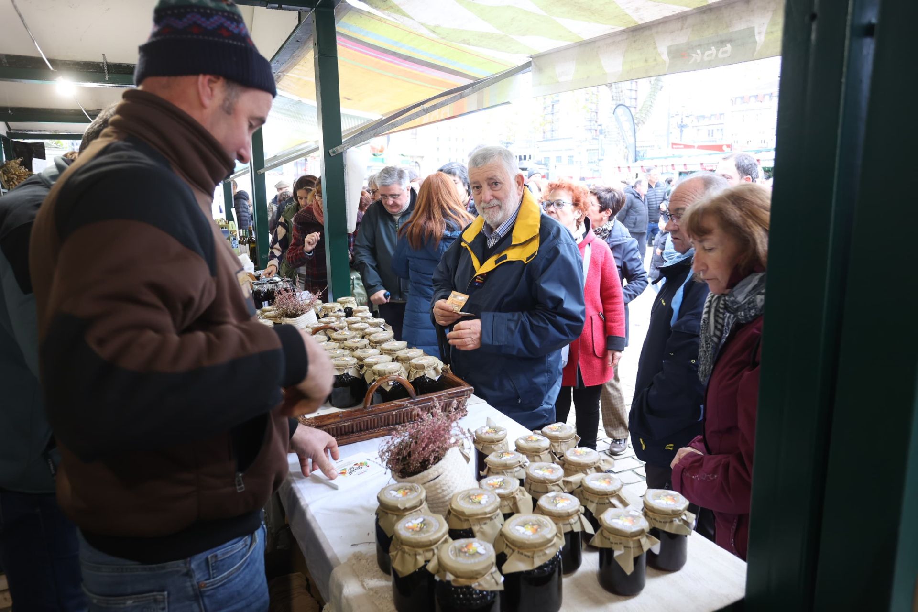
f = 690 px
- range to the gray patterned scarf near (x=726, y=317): 1.42 metres
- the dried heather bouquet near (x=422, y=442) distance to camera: 1.26 metres
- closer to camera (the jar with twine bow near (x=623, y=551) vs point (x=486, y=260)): the jar with twine bow near (x=623, y=551)
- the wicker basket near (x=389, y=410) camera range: 1.73 metres
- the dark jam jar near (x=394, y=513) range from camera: 1.14 metres
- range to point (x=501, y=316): 1.99 metres
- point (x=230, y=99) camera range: 1.03 metres
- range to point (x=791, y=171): 0.97 metres
